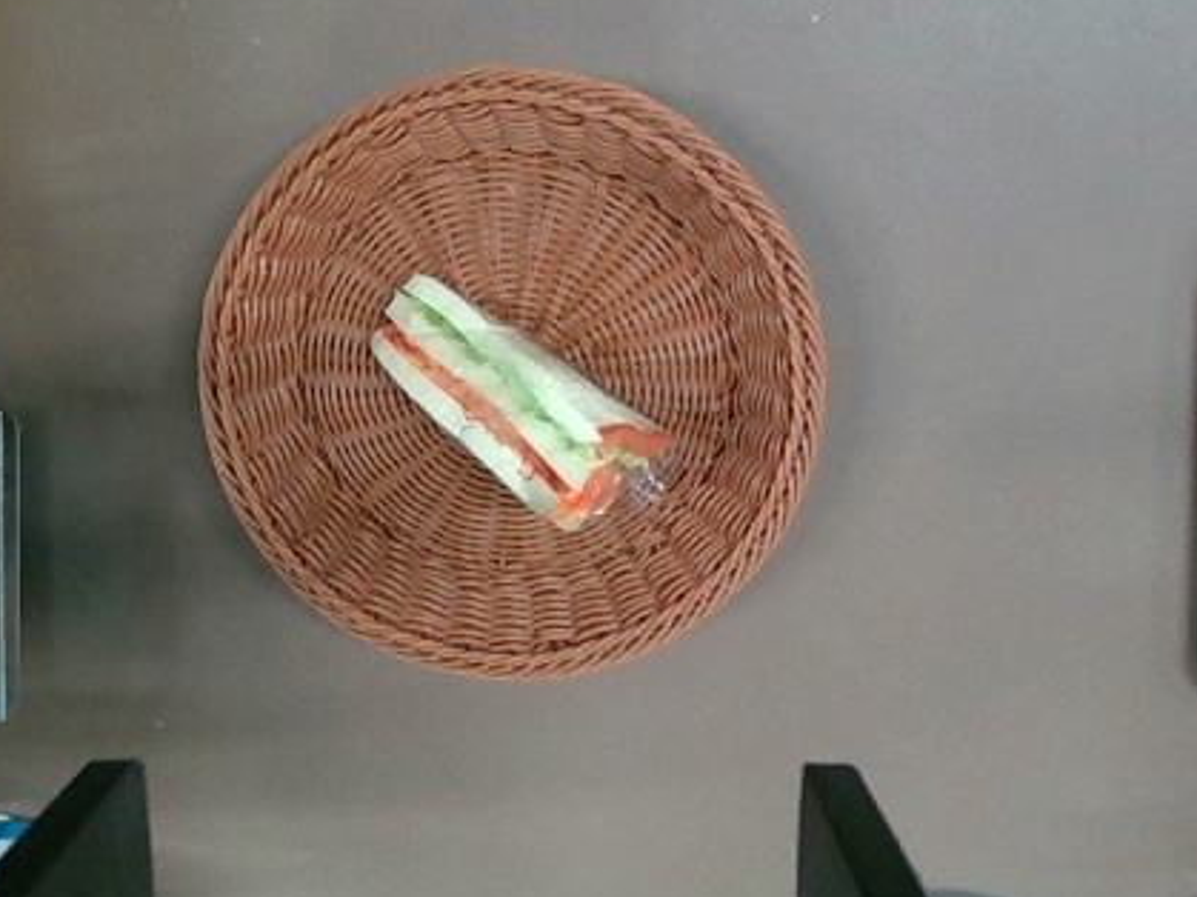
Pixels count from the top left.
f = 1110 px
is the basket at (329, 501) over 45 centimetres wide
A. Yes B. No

B. No

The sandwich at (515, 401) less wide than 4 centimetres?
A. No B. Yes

A. No

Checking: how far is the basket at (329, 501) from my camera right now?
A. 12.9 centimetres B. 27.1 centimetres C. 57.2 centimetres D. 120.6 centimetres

C. 57.2 centimetres

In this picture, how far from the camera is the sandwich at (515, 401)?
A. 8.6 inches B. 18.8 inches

B. 18.8 inches

